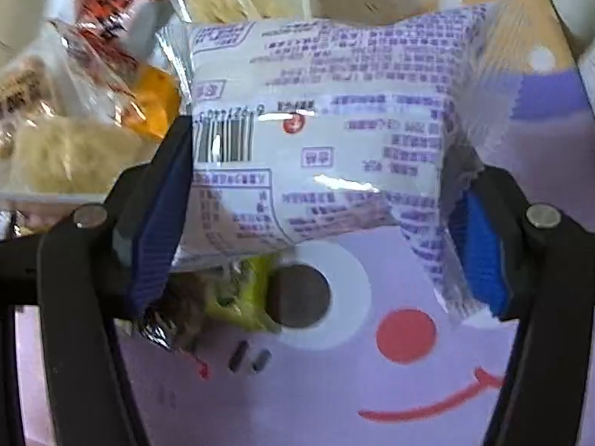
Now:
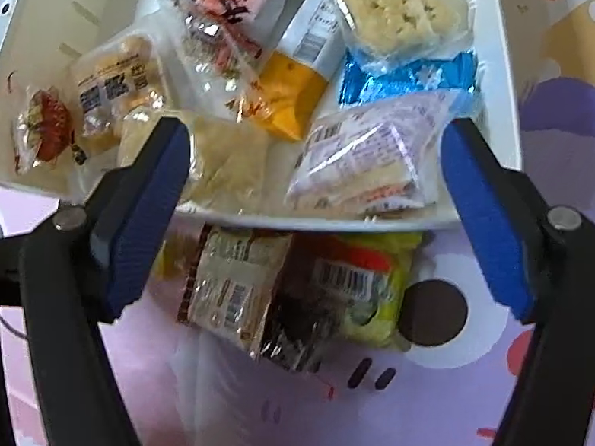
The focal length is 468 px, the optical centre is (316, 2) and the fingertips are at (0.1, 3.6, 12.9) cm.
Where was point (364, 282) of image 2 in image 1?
[224, 265]
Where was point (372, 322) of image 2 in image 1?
[236, 303]
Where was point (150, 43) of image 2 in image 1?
[42, 62]
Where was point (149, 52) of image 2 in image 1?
[42, 69]
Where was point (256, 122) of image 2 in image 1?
[129, 125]
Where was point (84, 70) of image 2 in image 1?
out of view
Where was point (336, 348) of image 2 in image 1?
[208, 329]
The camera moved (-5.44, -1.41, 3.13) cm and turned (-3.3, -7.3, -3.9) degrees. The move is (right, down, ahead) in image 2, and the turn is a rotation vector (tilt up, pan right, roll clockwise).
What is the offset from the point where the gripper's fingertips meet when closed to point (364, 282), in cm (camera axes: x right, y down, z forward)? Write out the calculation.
In image 1: (224, 265)
Lens distortion: too large to triangulate
Depth ~ 20.4 cm
Right of the camera ~ 2.4 cm
Down from the camera ~ 14.1 cm
From the fingertips = (right, down, depth) - fingertips = (2.4, 14.1, 20.4) - (0.1, 3.6, 12.9) = (2.3, 10.5, 7.5) cm
Would the fingertips close on that exact spot? no
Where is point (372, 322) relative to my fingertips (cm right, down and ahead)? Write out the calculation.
In image 1: (236, 303)
Lens distortion: too large to triangulate
Depth ~ 19.8 cm
Right of the camera ~ 2.9 cm
Down from the camera ~ 16.4 cm
From the fingertips = (right, down, depth) - fingertips = (2.9, 16.4, 19.8) - (0.1, 3.6, 12.9) = (2.8, 12.8, 6.9) cm
Would the fingertips close on that exact spot? no
